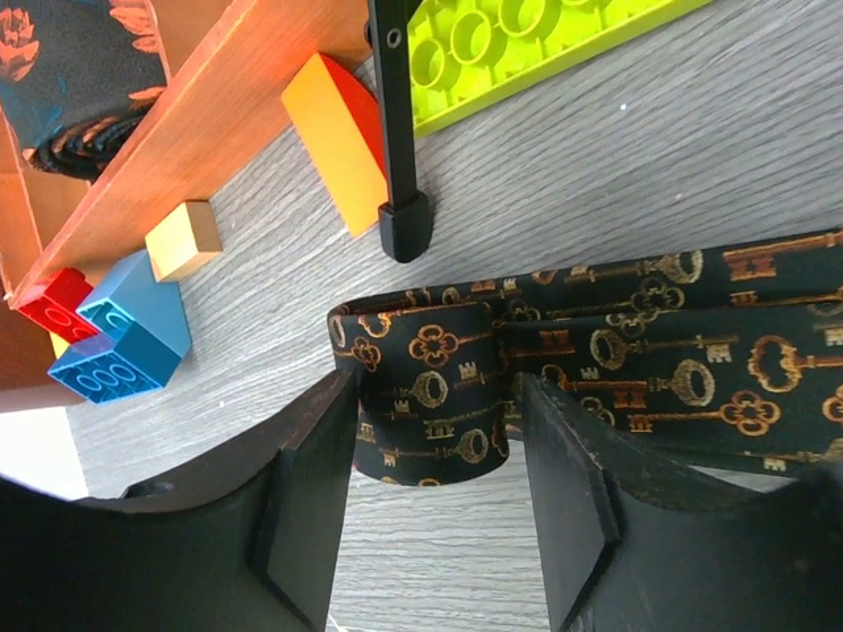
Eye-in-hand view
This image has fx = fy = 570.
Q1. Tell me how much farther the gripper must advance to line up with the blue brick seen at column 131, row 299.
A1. Roughly 0.104 m ahead of the tips.

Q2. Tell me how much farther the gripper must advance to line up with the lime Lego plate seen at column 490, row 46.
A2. Roughly 0.065 m ahead of the tips.

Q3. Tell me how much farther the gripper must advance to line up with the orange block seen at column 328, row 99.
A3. Roughly 0.085 m ahead of the tips.

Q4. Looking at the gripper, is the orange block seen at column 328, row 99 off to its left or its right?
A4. Left for the orange block seen at column 328, row 99.

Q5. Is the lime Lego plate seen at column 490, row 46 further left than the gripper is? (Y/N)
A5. N

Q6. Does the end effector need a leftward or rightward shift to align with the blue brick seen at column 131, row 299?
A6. For the blue brick seen at column 131, row 299, it's left.

